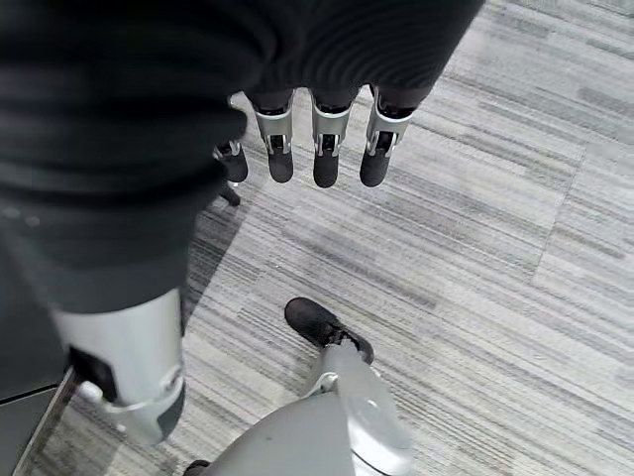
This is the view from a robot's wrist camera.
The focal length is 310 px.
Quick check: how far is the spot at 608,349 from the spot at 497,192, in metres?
0.317 metres.
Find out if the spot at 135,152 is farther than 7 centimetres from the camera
No.
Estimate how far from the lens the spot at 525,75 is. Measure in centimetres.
62.2 centimetres.
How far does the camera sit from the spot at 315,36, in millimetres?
68 millimetres.
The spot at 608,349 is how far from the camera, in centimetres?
51.9 centimetres.
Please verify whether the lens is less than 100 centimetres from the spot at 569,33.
Yes.
